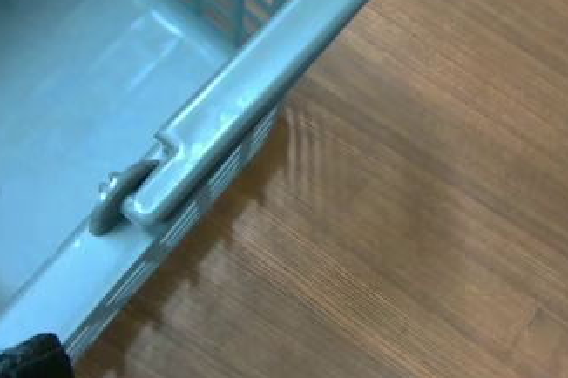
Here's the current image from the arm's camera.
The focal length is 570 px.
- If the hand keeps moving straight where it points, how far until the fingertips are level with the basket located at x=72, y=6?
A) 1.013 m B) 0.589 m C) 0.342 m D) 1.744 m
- C)
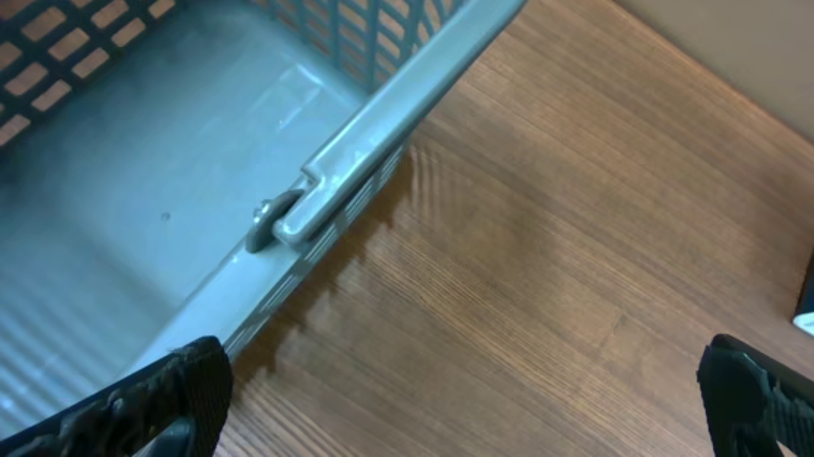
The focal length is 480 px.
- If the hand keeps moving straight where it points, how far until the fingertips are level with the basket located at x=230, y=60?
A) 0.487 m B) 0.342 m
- B)
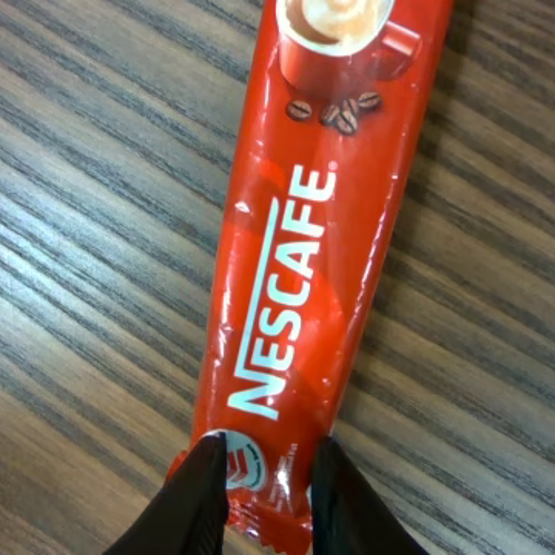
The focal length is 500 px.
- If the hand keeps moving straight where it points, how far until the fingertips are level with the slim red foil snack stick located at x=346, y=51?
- 0.012 m
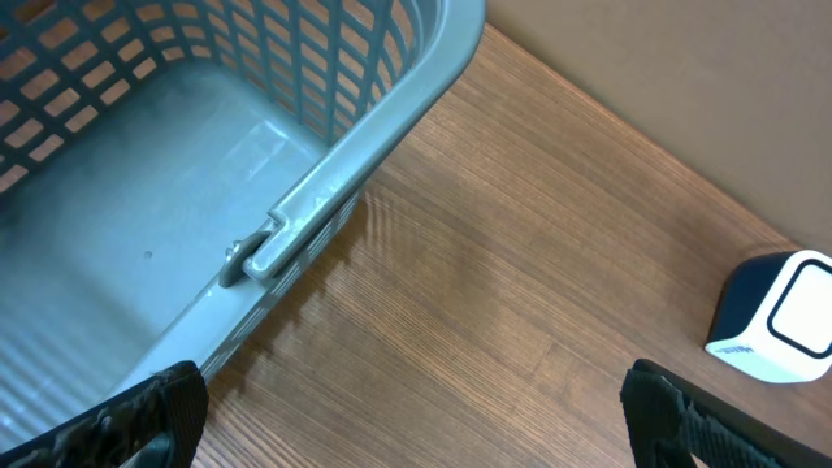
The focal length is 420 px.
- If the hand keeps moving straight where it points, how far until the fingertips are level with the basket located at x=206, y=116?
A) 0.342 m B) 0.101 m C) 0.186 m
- A)
